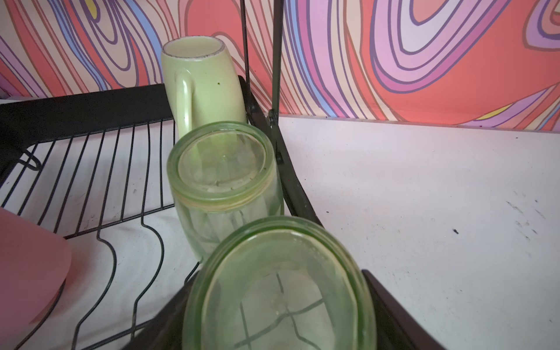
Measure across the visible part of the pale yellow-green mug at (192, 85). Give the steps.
True size ≈ 6.9 cm
Endpoints: (166, 91), (237, 75)
Size in pixels = sqrt((237 - 166)^2 + (91 - 75)^2) = 73 px
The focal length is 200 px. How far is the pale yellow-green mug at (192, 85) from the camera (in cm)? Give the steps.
Distance = focal length * true size / size in pixels = 200 * 6.9 / 73 = 18.9 cm
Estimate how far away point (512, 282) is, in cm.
18.9
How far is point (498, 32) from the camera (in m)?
0.284
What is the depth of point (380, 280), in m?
0.185
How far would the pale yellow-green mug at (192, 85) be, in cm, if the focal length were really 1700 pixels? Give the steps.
Distance = focal length * true size / size in pixels = 1700 * 6.9 / 73 = 160.7 cm
